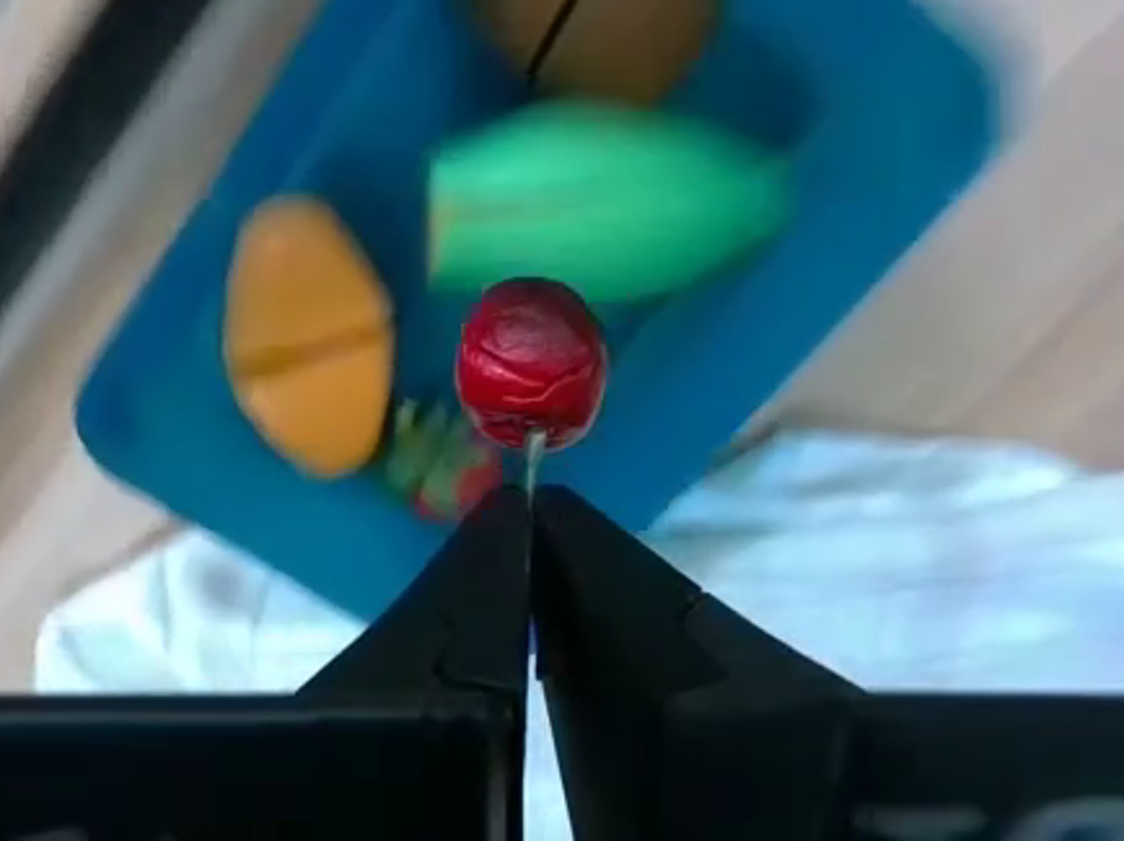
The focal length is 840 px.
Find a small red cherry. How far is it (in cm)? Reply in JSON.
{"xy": [532, 360], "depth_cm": 10.8}
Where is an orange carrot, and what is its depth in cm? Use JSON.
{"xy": [309, 329], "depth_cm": 21.5}
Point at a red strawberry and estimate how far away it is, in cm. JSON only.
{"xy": [441, 464], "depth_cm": 24.0}
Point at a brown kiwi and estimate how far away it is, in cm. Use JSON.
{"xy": [589, 1], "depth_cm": 17.7}
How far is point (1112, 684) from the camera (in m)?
0.275
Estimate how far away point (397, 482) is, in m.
0.245
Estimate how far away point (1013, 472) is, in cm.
25.6
